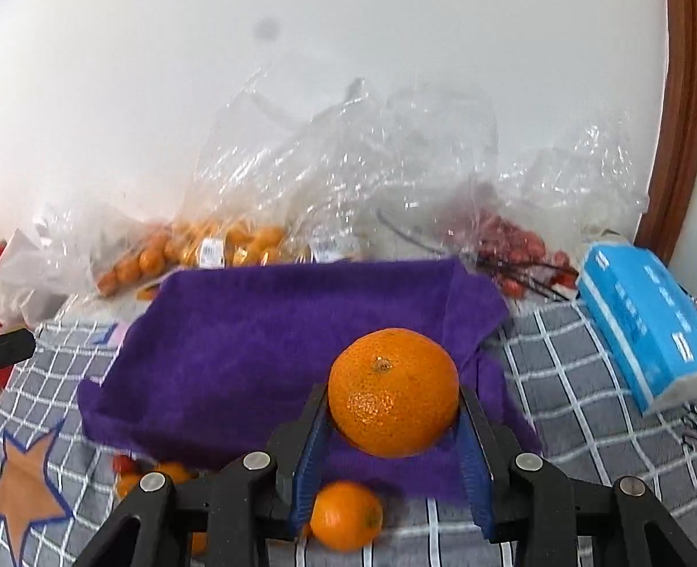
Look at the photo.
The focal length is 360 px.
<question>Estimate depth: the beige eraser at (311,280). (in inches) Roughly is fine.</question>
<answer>No beige eraser in view</answer>
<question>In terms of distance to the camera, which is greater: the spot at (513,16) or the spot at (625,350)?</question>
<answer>The spot at (513,16)</answer>
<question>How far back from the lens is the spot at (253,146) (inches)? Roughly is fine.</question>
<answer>15in</answer>
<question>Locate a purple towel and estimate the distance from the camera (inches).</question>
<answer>(248,350), 13in</answer>
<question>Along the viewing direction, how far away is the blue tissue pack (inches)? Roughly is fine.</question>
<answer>8in</answer>
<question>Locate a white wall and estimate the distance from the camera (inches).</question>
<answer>(386,27), 14in</answer>
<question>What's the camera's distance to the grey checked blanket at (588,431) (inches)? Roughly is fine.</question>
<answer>8in</answer>
